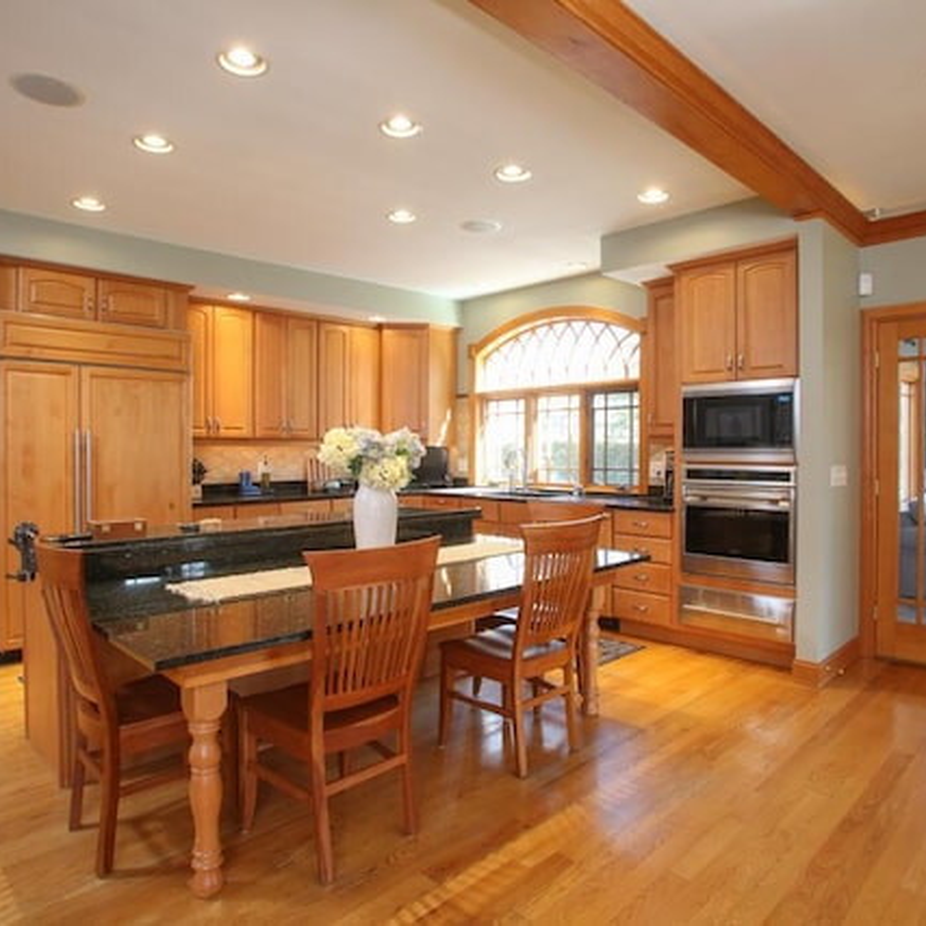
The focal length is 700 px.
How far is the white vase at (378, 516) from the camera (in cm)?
273.6
